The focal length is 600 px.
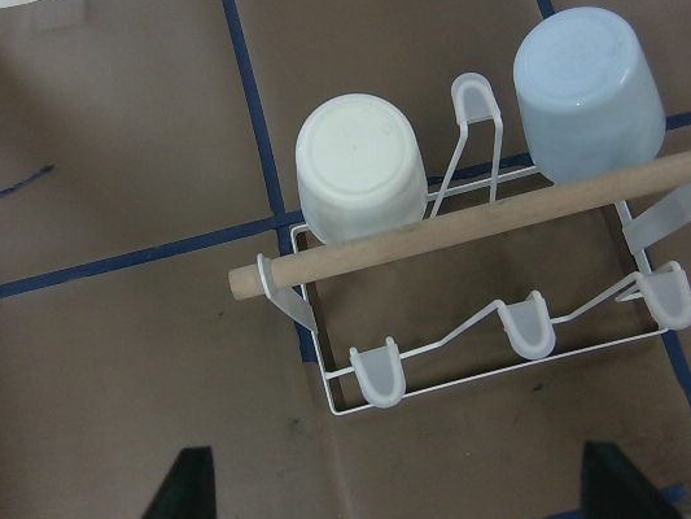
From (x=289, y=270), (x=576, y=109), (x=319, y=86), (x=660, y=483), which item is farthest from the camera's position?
(x=319, y=86)

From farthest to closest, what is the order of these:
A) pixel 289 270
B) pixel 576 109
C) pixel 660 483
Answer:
1. pixel 660 483
2. pixel 576 109
3. pixel 289 270

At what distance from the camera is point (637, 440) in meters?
0.392

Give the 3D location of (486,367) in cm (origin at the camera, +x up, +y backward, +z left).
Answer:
(-7.3, -40.8, -9.5)

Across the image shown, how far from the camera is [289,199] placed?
1.460 feet

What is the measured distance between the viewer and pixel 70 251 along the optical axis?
45.1 cm

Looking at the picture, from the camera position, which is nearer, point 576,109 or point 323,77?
point 576,109

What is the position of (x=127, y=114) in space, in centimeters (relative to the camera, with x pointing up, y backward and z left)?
(11.3, -46.9, 17.0)

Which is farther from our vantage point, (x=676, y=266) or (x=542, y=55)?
(x=542, y=55)

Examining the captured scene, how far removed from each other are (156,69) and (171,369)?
234mm

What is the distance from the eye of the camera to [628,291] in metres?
0.386

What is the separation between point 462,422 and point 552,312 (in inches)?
3.82

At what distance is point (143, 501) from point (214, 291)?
14.8 cm

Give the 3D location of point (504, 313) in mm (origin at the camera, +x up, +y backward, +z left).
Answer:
(-23, -261, -69)

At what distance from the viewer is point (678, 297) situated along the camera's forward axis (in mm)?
258

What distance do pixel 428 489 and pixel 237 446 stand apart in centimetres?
13.0

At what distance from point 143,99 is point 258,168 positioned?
11.1 centimetres

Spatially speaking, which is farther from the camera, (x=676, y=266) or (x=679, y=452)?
(x=679, y=452)

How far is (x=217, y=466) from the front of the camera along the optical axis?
41.2 centimetres

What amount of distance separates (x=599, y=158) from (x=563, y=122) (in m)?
0.038

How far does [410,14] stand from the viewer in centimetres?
46.6

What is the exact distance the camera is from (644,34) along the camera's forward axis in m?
0.447

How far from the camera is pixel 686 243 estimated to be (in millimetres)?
414
